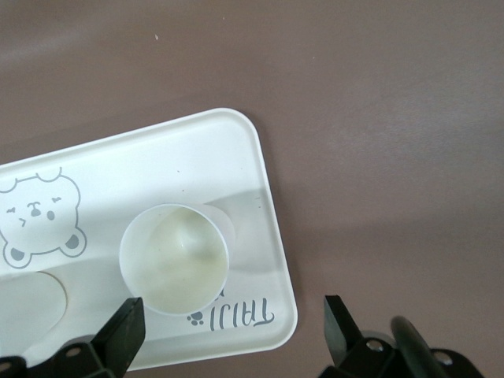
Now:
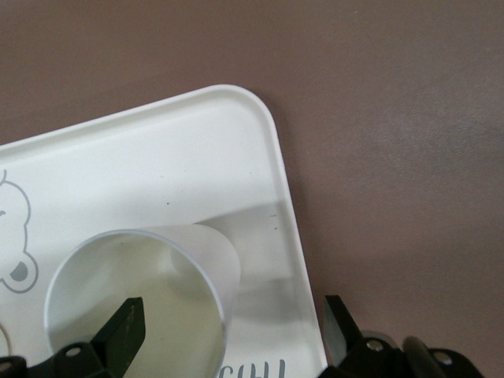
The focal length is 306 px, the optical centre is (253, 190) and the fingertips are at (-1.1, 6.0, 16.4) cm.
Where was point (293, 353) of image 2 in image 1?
[272, 294]
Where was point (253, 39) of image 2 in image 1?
[242, 75]
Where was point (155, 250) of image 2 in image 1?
[175, 223]
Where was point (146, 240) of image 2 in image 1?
[169, 216]
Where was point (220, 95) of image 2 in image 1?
[219, 115]
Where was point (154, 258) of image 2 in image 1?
[175, 228]
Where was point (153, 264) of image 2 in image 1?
[174, 232]
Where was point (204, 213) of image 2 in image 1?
[209, 197]
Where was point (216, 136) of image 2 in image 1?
[217, 143]
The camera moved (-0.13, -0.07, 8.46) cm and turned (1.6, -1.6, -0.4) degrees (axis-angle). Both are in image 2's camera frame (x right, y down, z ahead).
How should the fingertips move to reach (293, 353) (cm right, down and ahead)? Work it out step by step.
In image 1: (272, 294)
Lens distortion: small
Without the rotation = (272, 294) rotated by (-1.6, 1.6, 0.4) degrees = (280, 304)
Disparity in y = 304 - 353 = -49 px
Pixels from centre = 304 - 190 = 114 px
Depth = (focal length * move down - pixels from centre * move ahead) / disparity = (306 * (-0.07) - 114 * 8.46) / (-49) = (-21.42 - 964.44) / (-49) = -985.86 / (-49) = 20.1 cm
Right of the camera: about 2.6 cm
Down from the camera: about 10.9 cm
Offset = (right, down, depth) - fingertips = (2.6, 10.9, 20.1) - (-1.1, 6.0, 16.4) = (3.7, 4.9, 3.7) cm
Between the fingers? no
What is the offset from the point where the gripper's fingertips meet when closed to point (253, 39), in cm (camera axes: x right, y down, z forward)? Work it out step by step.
In image 1: (242, 75)
Lens distortion: small
Without the rotation = (242, 75) rotated by (-1.6, 1.6, 0.4) degrees = (251, 85)
Disparity in y = 85 - 39 = 46 px
Pixels from centre = 85 - 190 = -105 px
Depth = (focal length * move down - pixels from centre * move ahead) / disparity = (306 * (-0.07) - (-105) * 8.46) / 46 = (-21.42 - (-888.3)) / 46 = 866.88 / 46 = 18.8 cm
Right of the camera = (x - centre x) * depth / focal length = (253 - 253) * 18.8 / 306 = 0.0 cm
Down from the camera = (y - centre y) * depth / focal length = (39 - 190) * 18.8 / 306 = -9.3 cm
Offset = (right, down, depth) - fingertips = (0.0, -9.3, 18.8) - (-1.1, 6.0, 16.4) = (1.1, -15.3, 2.4) cm
Between the fingers? no
